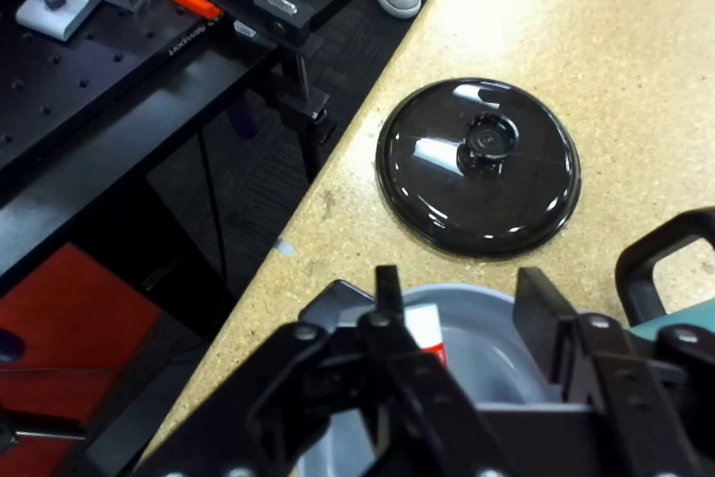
**The black lid: how wide? Roughly is fine.**
12 centimetres.

**Quick one: depth of the black lid? Roughly is fine.**
28 centimetres.

